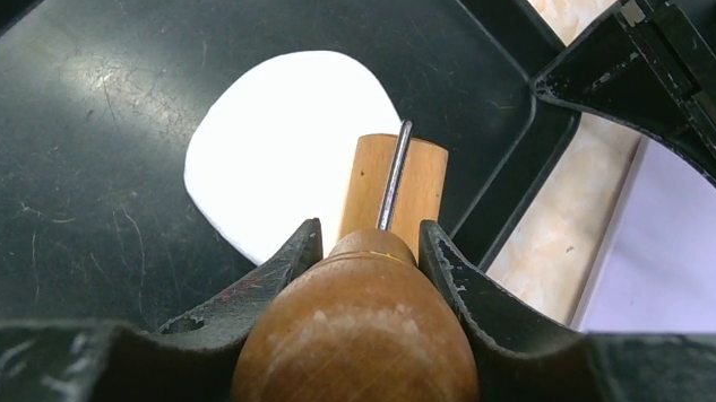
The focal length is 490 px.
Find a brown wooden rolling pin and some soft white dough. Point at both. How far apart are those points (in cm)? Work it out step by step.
Brown wooden rolling pin: pixel (354, 370), depth ~ 5.9 cm
Soft white dough: pixel (268, 164), depth ~ 22.7 cm
Difference across the image ~ 5.7 cm
Depth difference = 22.7 - 5.9 = 16.8 cm
Straight-line distance = sqrt(difference across the image**2 + depth difference**2) = sqrt(5.7**2 + 16.8**2) = 17.7 cm
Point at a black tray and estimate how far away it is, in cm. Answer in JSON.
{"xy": [92, 28], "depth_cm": 20.4}
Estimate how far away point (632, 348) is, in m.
0.034
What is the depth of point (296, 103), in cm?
23.3
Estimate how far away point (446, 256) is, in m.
0.116
